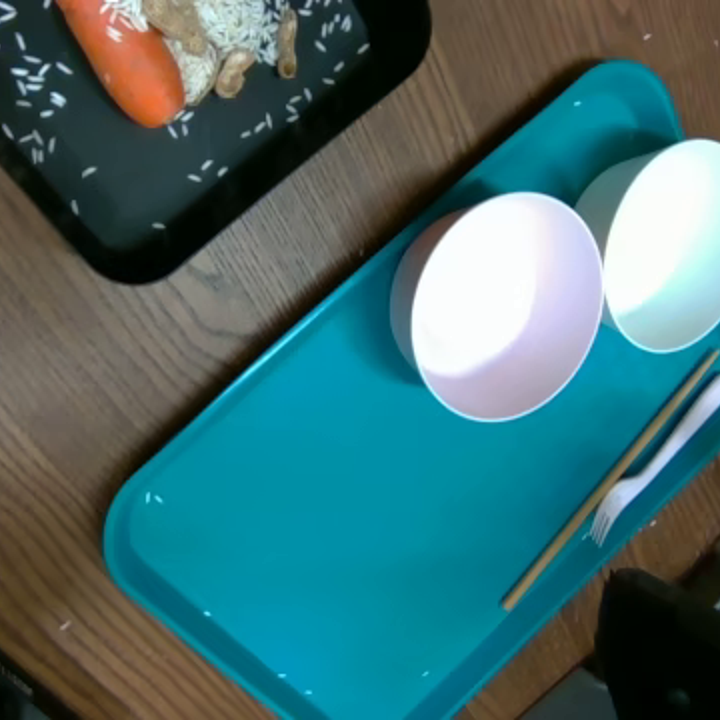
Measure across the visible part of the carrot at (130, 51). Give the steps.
Real size ≈ 2.9 cm
Opposite edges: (96, 71), (159, 35)
Size in the image = √((159 − 96)² + (71 − 35)²) = 73 px
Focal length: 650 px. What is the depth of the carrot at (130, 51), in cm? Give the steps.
Depth = focal length × real size / size in the image = 650 × 2.9 / 73 = 25.8 cm
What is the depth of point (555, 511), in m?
0.455
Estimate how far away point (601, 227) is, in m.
0.350
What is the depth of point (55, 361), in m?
0.307
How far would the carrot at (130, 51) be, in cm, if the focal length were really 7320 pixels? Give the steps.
Depth = focal length × real size / size in the image = 7320 × 2.9 / 73 = 290.8 cm
